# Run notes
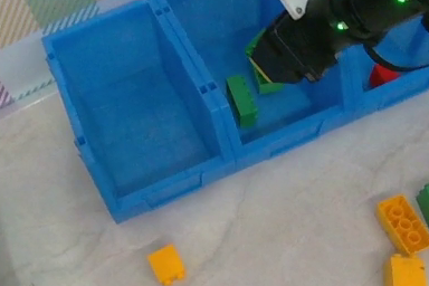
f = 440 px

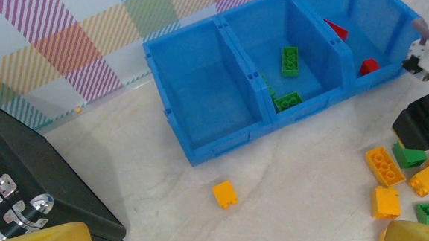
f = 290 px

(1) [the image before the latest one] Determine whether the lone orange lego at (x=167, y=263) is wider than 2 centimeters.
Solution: Yes
